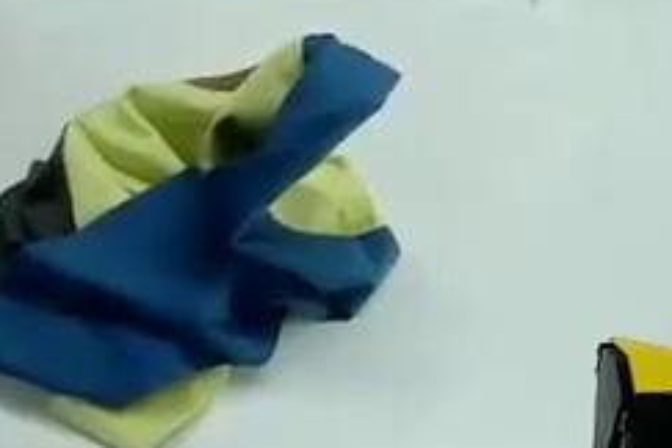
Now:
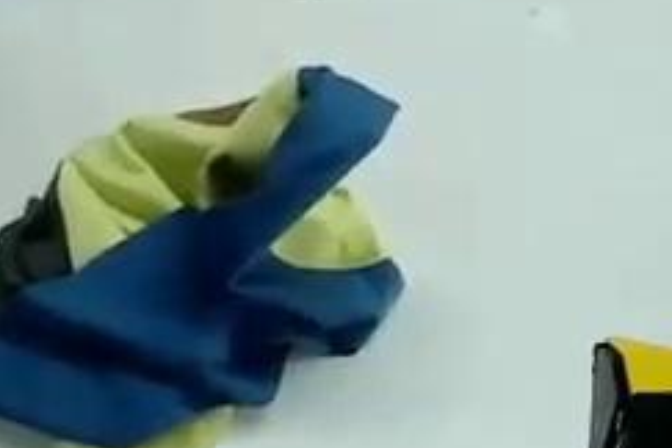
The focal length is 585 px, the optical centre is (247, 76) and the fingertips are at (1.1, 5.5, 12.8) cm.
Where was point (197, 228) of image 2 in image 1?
[200, 188]
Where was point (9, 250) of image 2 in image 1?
[12, 211]
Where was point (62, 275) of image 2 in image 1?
[64, 233]
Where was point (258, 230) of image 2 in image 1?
[259, 190]
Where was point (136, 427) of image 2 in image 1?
[134, 383]
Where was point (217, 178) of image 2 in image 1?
[221, 139]
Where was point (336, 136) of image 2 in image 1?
[336, 101]
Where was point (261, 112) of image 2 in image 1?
[264, 78]
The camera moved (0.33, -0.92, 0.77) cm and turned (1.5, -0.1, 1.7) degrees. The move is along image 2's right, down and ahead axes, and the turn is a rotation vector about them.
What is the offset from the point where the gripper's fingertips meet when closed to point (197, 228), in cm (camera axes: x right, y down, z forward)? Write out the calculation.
Match in image 1: (200, 188)
Lens distortion: too large to triangulate
Depth by eye ≈ 27.4 cm
Right of the camera ≈ -2.4 cm
Down from the camera ≈ 7.3 cm
From the fingertips = (right, down, depth) − fingertips = (-2.4, 7.3, 27.4) − (1.1, 5.5, 12.8) = (-3.5, 1.8, 14.6) cm
Between the fingers? no
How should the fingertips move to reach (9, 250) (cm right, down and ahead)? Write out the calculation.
Match in image 1: (12, 211)
Lens distortion: too large to triangulate
Depth by eye ≈ 31.8 cm
Right of the camera ≈ -14.2 cm
Down from the camera ≈ 10.4 cm
From the fingertips = (right, down, depth) − fingertips = (-14.2, 10.4, 31.8) − (1.1, 5.5, 12.8) = (-15.3, 4.9, 19.0) cm
Between the fingers? no
